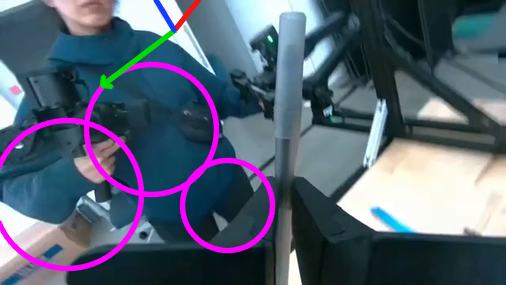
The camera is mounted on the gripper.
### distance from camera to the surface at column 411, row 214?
17.8 inches

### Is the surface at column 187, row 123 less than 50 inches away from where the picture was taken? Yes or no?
yes

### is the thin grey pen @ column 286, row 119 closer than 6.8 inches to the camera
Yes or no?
yes

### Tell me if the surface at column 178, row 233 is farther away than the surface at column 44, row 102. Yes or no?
yes

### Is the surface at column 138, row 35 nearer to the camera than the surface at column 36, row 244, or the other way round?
the surface at column 138, row 35

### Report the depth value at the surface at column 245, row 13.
124.0 inches

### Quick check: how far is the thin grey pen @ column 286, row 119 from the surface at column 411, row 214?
18.4 inches

